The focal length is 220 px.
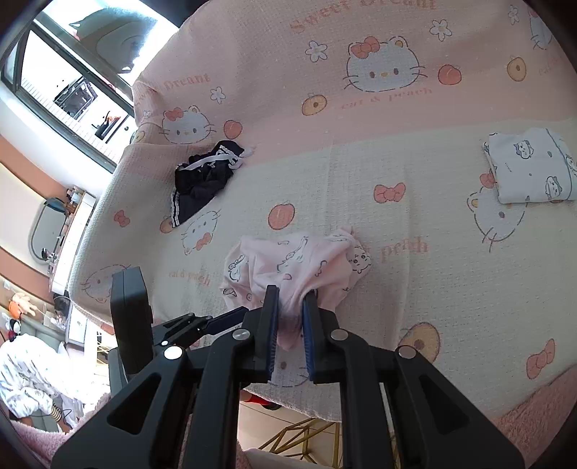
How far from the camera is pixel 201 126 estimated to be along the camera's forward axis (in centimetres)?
58.0

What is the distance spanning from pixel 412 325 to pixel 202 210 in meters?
0.52

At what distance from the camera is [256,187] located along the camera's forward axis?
1.527ft

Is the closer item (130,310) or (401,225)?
(130,310)

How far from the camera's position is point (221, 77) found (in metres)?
0.42

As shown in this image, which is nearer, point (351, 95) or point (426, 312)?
point (426, 312)

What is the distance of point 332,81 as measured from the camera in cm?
39.6

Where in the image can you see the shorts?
(296, 267)

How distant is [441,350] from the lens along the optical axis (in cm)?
18.3

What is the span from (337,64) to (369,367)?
512 millimetres

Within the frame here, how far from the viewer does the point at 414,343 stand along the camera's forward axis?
0.667ft

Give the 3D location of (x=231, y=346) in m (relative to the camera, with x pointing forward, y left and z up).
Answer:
(0.072, 0.020, -0.038)

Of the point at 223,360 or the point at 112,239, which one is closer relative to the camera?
the point at 223,360

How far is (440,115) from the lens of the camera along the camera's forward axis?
0.29 metres

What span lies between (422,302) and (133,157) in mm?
731

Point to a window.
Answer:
(72,90)

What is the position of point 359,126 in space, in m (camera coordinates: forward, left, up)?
(0.387, -0.142, 0.230)

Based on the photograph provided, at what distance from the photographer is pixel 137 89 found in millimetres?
468

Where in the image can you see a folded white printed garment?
(530, 166)

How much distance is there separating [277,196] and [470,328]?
0.38m
